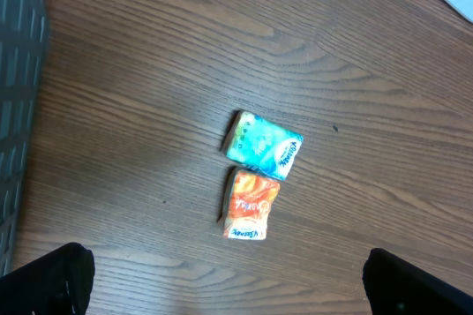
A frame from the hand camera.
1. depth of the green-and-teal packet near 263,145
About 301 millimetres
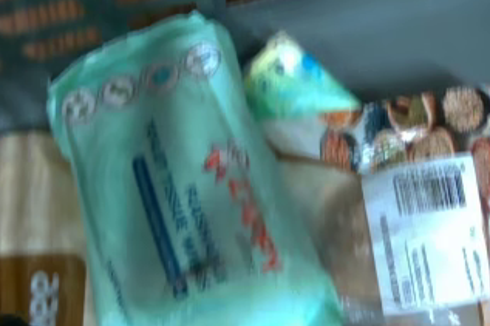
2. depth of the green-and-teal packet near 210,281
About 149 millimetres
